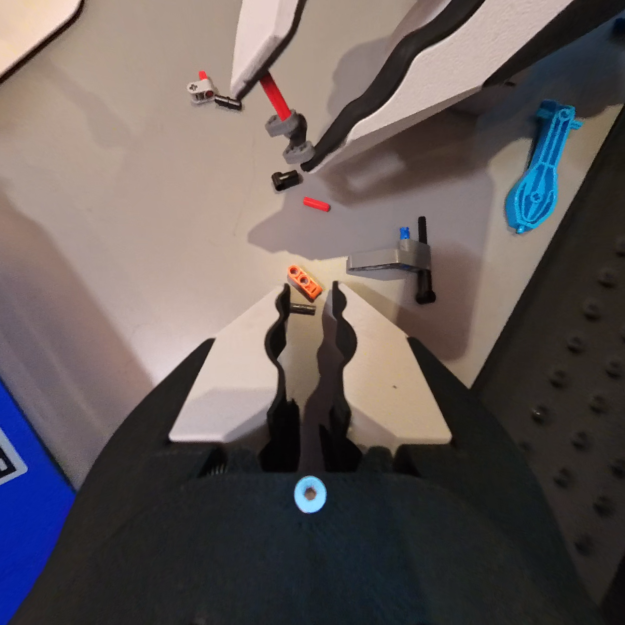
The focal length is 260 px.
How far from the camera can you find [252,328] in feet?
0.323

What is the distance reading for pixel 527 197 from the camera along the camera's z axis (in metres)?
0.166

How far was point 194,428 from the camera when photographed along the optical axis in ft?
0.211

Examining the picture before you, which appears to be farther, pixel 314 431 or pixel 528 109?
pixel 528 109

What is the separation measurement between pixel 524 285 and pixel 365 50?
0.190 meters

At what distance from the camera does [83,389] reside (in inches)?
5.75

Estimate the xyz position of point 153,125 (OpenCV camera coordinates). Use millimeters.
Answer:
(-100, -117, 165)

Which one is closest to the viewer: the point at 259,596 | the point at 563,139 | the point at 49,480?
the point at 259,596

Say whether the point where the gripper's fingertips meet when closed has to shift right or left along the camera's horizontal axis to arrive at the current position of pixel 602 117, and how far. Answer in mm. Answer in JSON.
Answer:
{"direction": "right", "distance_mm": 201}

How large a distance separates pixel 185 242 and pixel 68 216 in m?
0.069

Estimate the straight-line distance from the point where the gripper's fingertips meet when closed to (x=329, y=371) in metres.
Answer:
0.051

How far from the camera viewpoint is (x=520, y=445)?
0.450 feet

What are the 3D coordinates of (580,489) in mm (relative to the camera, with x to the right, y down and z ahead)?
(138, 91, 135)

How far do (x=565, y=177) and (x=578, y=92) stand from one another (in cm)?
6.6

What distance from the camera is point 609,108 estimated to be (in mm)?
184

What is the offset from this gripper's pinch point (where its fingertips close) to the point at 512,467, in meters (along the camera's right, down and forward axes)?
(0.043, 0.049, -0.095)

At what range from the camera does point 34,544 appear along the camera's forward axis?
0.109m

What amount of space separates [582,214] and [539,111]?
7.0 cm

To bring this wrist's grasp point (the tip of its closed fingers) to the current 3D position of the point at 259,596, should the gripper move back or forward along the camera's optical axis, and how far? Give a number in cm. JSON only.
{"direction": "back", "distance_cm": 11.3}

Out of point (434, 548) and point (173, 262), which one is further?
point (173, 262)

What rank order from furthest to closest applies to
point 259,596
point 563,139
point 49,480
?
1. point 563,139
2. point 49,480
3. point 259,596

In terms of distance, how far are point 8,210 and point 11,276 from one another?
0.040m

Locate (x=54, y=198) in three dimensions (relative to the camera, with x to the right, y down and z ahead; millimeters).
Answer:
(-154, -68, 156)

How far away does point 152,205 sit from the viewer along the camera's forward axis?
0.159m

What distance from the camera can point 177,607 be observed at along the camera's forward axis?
0.122 ft

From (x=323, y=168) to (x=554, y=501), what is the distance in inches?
8.84
